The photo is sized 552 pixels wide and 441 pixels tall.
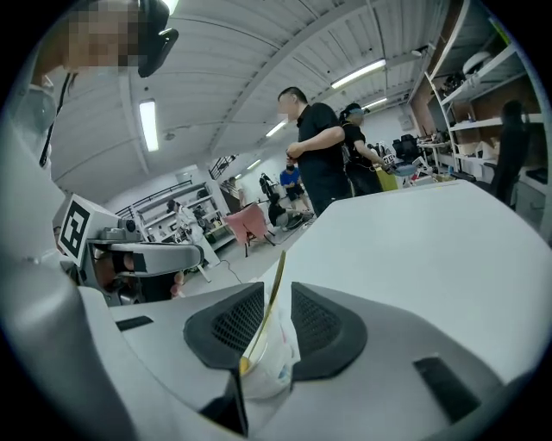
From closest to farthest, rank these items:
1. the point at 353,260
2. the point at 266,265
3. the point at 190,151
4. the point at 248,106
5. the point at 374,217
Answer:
1. the point at 353,260
2. the point at 374,217
3. the point at 266,265
4. the point at 248,106
5. the point at 190,151

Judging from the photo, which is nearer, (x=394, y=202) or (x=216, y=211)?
(x=394, y=202)

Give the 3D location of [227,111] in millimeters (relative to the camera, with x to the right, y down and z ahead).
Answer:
(-1123, -2398, 2282)

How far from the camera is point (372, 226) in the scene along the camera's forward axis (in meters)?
0.312

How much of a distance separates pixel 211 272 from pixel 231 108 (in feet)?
11.457

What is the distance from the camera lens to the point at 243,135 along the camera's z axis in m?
3.681

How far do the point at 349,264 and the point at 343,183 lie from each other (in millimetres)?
733

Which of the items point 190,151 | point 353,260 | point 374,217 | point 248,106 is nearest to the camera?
point 353,260

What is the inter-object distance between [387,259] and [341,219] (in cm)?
25.5

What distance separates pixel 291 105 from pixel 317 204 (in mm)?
765

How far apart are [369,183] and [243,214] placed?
5.861ft

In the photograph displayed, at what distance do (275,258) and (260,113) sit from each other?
3.557m

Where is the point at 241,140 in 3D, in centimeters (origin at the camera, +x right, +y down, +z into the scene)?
(-127.0, -271.6, 398.9)

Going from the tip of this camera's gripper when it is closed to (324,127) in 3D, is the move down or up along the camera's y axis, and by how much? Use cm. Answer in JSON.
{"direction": "up", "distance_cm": 59.3}

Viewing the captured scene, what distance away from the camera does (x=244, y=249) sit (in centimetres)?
278.6

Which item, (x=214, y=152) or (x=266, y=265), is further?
(x=214, y=152)

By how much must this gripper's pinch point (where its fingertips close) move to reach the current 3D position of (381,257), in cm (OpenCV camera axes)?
(20.9, 2.0, 10.2)

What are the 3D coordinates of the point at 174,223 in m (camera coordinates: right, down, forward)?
(-2.512, 0.097, 2.678)

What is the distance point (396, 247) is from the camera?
20.7cm

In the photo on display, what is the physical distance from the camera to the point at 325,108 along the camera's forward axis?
24.90 inches

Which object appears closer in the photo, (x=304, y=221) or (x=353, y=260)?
(x=353, y=260)

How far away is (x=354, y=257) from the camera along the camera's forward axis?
0.248m

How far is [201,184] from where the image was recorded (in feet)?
10.895

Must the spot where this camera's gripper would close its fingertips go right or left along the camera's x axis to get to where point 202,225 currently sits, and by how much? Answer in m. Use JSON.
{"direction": "left", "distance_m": 1.557}

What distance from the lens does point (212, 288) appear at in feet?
5.921

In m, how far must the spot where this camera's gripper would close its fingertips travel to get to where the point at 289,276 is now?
0.195

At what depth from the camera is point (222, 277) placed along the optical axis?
198.1 cm
